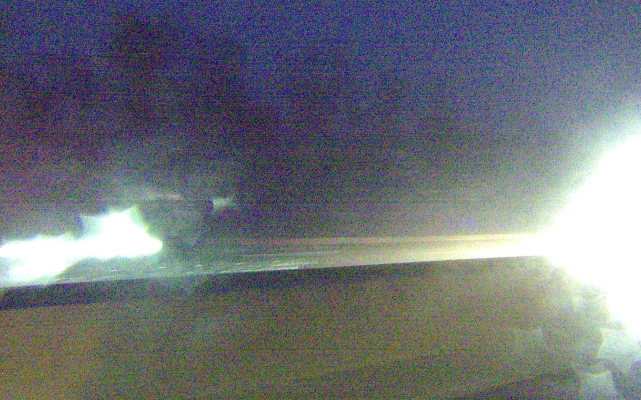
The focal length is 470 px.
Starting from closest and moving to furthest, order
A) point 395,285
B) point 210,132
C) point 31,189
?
point 395,285
point 31,189
point 210,132

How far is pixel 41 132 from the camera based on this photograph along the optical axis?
126 feet

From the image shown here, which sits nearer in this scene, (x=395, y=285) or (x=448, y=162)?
(x=395, y=285)

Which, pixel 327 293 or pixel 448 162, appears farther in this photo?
pixel 448 162

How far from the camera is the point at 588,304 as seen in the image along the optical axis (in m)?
4.95

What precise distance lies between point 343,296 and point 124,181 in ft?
145

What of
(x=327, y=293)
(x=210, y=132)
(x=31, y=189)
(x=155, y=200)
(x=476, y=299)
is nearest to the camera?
(x=327, y=293)

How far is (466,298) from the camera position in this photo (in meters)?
4.12

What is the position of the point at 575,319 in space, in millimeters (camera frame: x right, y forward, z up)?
(2672, 4787, -1198)

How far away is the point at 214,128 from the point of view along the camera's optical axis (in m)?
48.8

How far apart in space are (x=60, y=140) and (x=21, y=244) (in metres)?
23.8

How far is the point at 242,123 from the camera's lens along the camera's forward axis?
48.5 metres

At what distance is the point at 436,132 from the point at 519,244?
62963mm

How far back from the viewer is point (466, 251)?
6.80 m

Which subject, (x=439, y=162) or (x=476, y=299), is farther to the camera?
(x=439, y=162)

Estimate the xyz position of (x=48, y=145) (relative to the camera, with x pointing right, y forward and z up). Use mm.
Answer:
(-21961, 38879, 4209)

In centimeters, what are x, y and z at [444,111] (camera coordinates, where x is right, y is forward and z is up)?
(1801, 6765, 1237)

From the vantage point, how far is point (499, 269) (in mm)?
4369

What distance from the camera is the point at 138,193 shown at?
144ft

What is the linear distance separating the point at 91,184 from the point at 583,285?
43965mm

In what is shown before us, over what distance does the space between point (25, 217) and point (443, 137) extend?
52.1 m

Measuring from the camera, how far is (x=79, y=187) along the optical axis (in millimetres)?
40892

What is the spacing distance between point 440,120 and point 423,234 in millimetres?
43524
